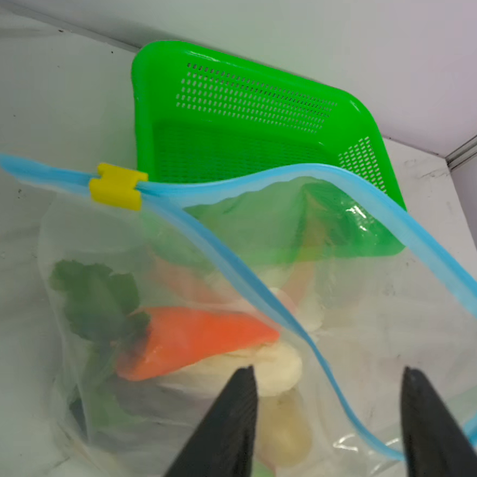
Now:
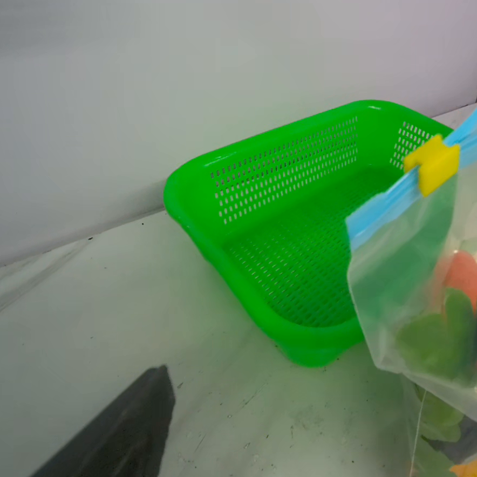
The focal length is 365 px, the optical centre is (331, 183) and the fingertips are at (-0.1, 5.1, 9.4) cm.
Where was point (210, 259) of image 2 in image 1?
[136, 126]
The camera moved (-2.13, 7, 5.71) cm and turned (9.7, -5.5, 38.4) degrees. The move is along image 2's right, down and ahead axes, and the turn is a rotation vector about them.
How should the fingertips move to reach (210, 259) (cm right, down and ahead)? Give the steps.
Same point in image 1: (136, 126)
Lens distortion: small, but non-square pixels can throw off triangulation
Depth by eye: about 30.3 cm
Right of the camera: about -10.1 cm
Down from the camera: about 5.8 cm
Offset = (right, down, depth) - fingertips = (-10.1, 5.8, 30.3) - (-0.1, 5.1, 9.4) = (-10.0, 0.7, 20.9) cm
Between the fingers? no
